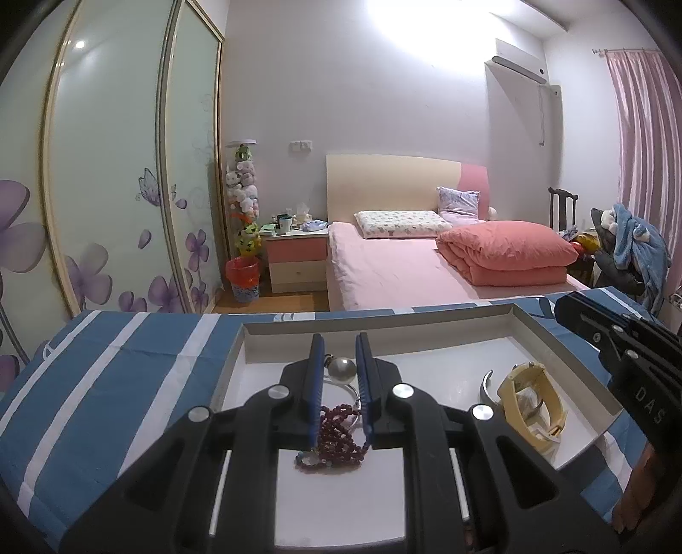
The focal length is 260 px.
Is there a nightstand in this image? Write 1 for yes and 0 for no.
1
At which pixel can you see the ball, and how far away, in cm?
(341,369), 12cm
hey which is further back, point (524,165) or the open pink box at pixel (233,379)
Not in view
Compare the pink bed at pixel (405,272) with point (373,96): which one is closer to the camera?
The pink bed at pixel (405,272)
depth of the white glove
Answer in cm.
Not visible
Point to a cream watch.
(529,405)
Is point (129,160) at a shallower depth than point (325,59)? Write 1 for yes and 0 for no.
1
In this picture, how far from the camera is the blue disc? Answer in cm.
No blue disc in view
